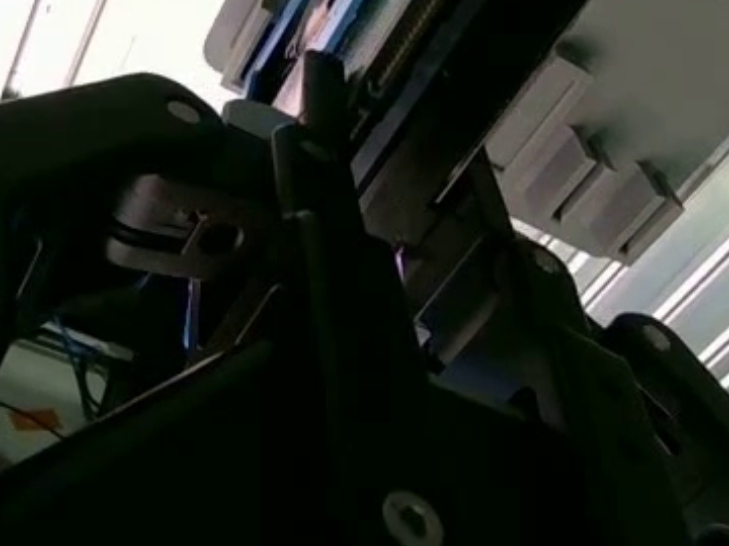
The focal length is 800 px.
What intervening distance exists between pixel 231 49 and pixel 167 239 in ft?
0.69

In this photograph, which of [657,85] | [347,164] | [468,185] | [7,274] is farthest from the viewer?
[657,85]

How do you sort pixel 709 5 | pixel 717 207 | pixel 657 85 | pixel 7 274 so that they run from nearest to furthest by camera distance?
pixel 7 274, pixel 709 5, pixel 657 85, pixel 717 207

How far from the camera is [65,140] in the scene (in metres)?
0.09

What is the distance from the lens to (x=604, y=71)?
0.31 m

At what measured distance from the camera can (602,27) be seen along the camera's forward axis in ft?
0.99

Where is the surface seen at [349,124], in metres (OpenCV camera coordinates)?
(-0.002, -0.024, 0.128)

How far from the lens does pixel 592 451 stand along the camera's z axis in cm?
8.6

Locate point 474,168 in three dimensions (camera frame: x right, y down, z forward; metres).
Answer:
(0.019, -0.018, 0.141)

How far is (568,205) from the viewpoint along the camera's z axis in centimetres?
33.1

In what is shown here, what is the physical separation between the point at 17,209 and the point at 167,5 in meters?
0.24

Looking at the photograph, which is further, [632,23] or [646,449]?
[632,23]

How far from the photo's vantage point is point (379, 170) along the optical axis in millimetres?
136

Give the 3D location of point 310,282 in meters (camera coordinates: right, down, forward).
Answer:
(-0.006, 0.001, 0.088)

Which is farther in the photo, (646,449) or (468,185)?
(468,185)

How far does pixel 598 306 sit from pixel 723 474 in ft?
0.98

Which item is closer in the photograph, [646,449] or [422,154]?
[646,449]

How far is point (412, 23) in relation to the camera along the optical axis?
13.0 cm

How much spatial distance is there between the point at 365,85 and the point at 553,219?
21.2cm

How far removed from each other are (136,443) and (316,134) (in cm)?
6.1

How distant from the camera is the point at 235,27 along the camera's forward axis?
297mm

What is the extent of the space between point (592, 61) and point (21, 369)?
1.29 m

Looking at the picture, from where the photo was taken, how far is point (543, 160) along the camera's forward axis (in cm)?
33.1
